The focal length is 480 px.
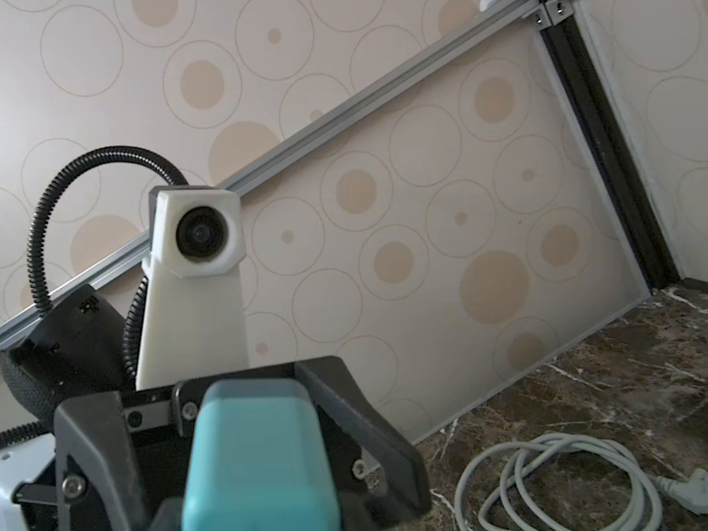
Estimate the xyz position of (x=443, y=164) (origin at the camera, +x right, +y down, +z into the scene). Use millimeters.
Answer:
(117, -134, 704)

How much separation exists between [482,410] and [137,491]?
2.101 feet

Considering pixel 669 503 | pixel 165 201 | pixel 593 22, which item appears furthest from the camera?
pixel 593 22

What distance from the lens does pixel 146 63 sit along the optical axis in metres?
0.573

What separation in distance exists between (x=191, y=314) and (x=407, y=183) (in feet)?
1.772

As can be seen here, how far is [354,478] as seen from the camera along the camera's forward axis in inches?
7.49

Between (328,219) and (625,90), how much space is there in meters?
0.408

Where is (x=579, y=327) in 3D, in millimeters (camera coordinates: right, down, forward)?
(330, 86, 807)

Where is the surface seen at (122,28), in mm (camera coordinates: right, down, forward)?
(-297, -285, 558)

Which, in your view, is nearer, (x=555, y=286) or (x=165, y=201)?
(x=165, y=201)

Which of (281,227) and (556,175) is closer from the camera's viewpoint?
(281,227)

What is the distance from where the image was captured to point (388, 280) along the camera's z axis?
71.5 cm

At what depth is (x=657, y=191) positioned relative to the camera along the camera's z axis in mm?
736

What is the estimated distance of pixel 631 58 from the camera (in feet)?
2.132

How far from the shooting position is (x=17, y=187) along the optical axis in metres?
0.558

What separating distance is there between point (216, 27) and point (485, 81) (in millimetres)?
374

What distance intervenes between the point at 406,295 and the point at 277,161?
264 mm

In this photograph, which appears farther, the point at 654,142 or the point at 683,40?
the point at 654,142

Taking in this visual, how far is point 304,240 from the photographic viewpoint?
0.673 metres

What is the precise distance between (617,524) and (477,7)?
1.900ft

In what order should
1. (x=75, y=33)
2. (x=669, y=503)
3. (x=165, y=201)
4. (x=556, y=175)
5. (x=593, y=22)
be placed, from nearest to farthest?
(x=165, y=201), (x=669, y=503), (x=75, y=33), (x=593, y=22), (x=556, y=175)

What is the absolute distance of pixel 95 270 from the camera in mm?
587

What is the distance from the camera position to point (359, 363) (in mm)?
729
